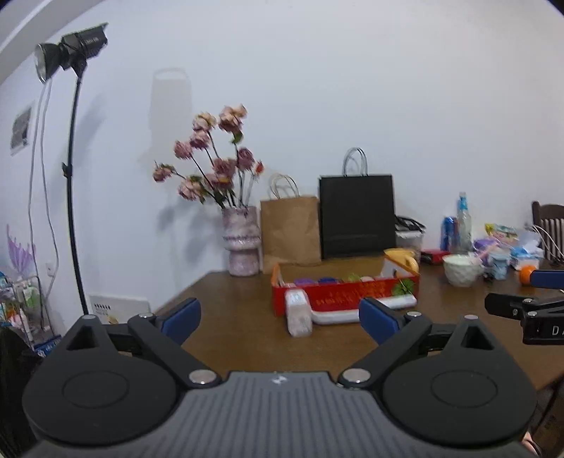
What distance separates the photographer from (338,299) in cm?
53.4

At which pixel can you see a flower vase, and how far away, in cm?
[241,246], 88.8 cm

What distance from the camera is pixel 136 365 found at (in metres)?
0.06

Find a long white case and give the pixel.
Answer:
(356, 312)

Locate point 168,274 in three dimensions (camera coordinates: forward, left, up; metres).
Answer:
(1.069, 0.491, -0.171)

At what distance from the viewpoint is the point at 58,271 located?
45.40 inches

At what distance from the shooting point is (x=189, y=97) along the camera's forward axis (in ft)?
3.19

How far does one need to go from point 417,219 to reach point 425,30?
93.1cm

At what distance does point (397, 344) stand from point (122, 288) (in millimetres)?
1335

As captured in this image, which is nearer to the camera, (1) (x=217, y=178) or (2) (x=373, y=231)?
(1) (x=217, y=178)

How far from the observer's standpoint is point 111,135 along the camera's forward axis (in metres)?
1.03

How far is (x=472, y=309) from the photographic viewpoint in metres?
0.45

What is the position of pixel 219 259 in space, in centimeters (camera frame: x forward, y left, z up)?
(103.7, 24.8, -9.7)

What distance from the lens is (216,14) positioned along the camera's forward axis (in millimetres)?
908

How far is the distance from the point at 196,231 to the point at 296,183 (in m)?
0.44

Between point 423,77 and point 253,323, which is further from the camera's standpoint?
point 423,77

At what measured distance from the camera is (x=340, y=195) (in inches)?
33.63

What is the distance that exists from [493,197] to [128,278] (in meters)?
1.73

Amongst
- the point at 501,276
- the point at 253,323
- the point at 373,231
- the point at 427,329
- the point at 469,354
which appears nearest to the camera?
the point at 469,354

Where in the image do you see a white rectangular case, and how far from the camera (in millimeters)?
(297, 312), 449 millimeters
